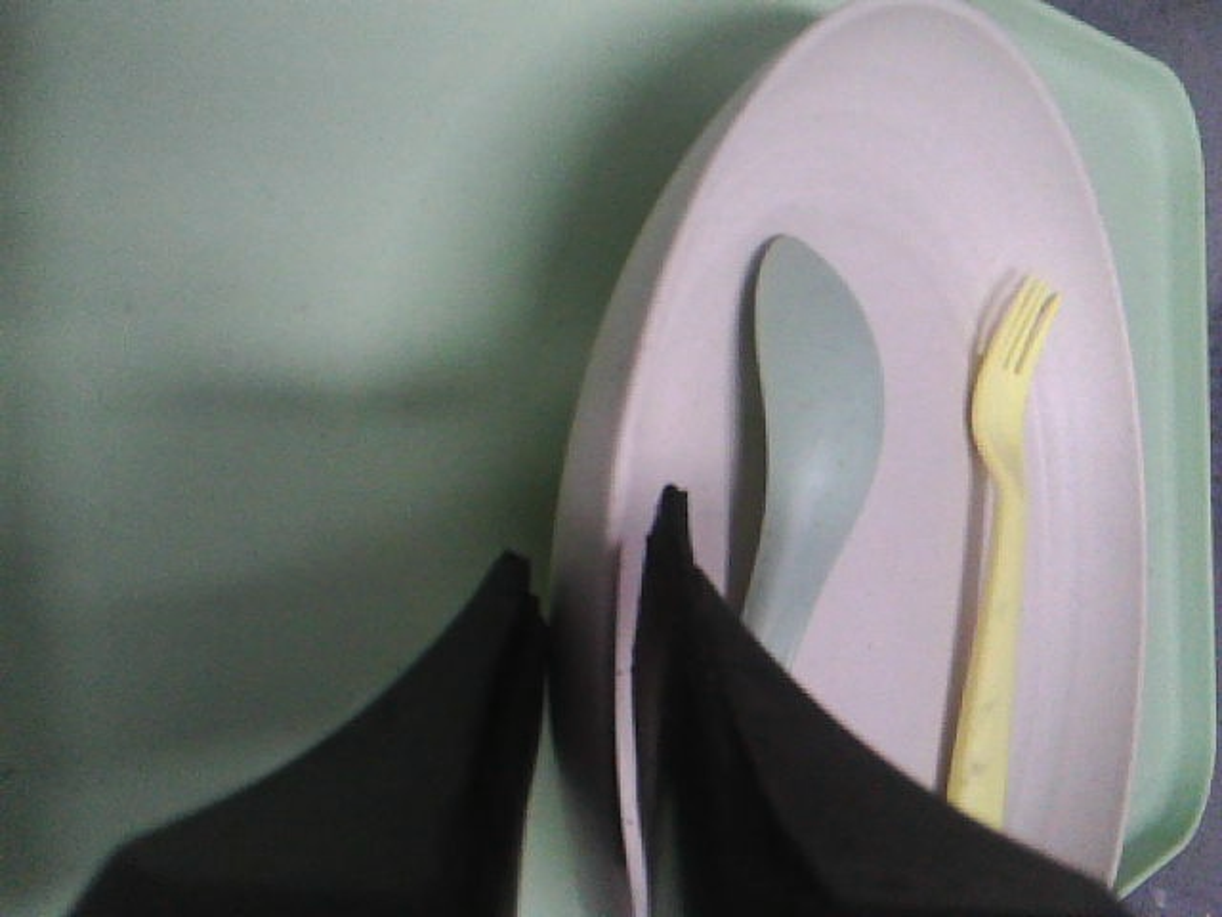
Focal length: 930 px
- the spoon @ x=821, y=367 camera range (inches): 7.6
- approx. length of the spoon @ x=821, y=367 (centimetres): 7.7
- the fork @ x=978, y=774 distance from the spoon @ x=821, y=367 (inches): 4.8
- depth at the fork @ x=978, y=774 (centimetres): 23.9
